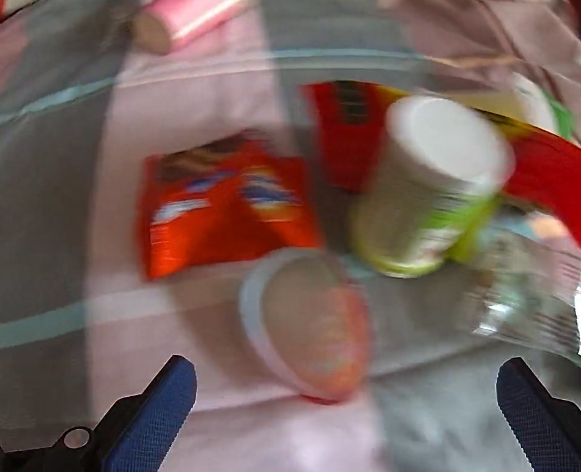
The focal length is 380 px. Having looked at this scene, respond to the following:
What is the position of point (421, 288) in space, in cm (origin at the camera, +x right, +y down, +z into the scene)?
(7.2, 2.9, 19.8)

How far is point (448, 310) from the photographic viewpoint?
191mm

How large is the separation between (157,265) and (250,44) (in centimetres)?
24.0

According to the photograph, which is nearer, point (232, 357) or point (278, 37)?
point (232, 357)

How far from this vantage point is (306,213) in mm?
190

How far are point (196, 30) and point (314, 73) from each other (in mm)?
118

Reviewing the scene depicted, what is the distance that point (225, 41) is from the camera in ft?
1.046

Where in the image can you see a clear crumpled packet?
(537, 302)

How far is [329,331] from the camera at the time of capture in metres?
0.158

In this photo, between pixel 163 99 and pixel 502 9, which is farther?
pixel 502 9

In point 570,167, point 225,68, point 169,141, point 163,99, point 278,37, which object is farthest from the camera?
point 278,37

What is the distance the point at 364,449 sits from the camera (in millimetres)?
151

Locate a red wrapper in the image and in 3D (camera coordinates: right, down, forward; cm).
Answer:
[568,186], at (14.4, -2.9, 15.7)

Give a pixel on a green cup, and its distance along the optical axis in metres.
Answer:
[428,191], 0.140 metres

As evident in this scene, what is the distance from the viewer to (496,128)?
0.148 meters

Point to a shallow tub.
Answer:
(309, 326)

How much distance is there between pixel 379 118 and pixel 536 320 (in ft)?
0.444

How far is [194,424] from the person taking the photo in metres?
0.154

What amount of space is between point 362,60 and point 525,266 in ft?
0.767

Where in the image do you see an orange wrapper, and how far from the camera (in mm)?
(221, 209), 177 mm

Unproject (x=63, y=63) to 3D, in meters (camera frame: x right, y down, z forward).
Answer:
(-0.240, -0.178, 0.307)

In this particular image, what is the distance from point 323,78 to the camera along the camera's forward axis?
294 mm
